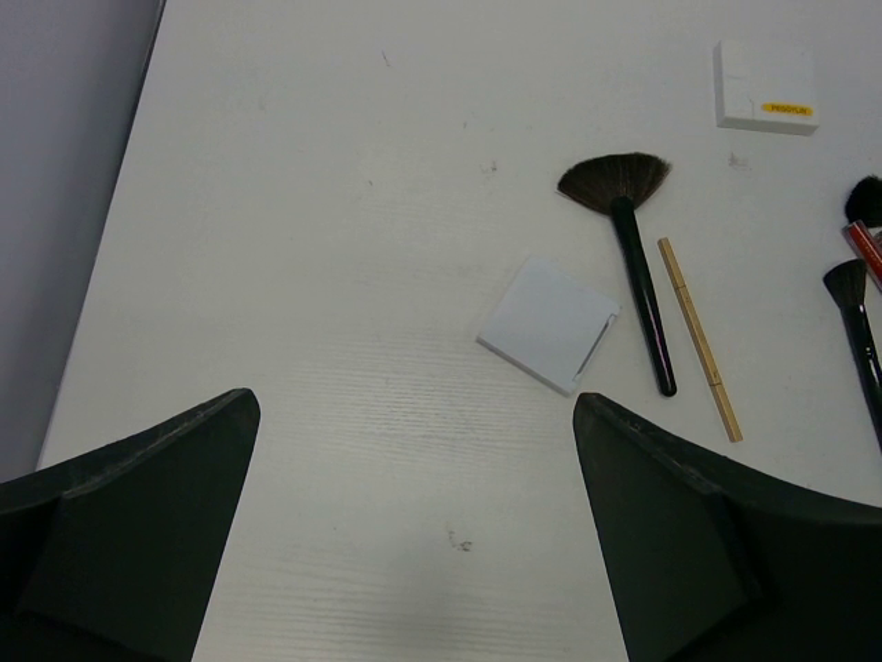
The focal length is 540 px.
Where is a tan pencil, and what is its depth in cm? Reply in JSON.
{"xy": [699, 338], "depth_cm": 37.5}
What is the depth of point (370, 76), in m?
0.43
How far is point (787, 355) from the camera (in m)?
0.38
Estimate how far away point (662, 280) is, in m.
0.39
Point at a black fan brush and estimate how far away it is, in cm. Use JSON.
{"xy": [629, 235], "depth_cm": 38.8}
